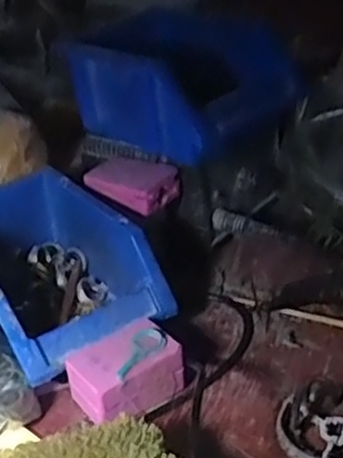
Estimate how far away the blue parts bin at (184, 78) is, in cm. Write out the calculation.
Edges: (73, 87), (304, 87)
Real size ≈ 19.5 cm
Size in pixels = 304 - 73 = 231 px
Focal length ≈ 720 px
Distance from the camera = focal length · real size / size in pixels = 720 · 19.5 / 231 = 60.8 cm
